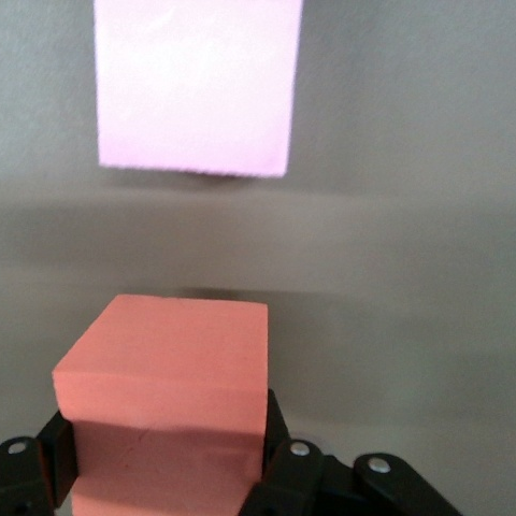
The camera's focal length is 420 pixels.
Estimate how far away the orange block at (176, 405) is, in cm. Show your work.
True size ~ 6.3 cm
Endpoints: (58, 405), (266, 405)
Size in pixels = 266 - 58 = 208 px
Depth = focal length * true size / size in pixels = 420 * 6.3 / 208 = 12.7 cm
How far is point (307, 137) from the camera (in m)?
0.178
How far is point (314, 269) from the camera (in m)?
0.200
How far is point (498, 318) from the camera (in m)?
0.196
